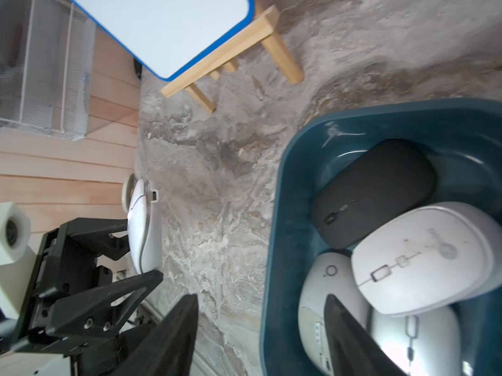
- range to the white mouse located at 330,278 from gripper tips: 12.6cm
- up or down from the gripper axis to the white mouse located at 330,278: down
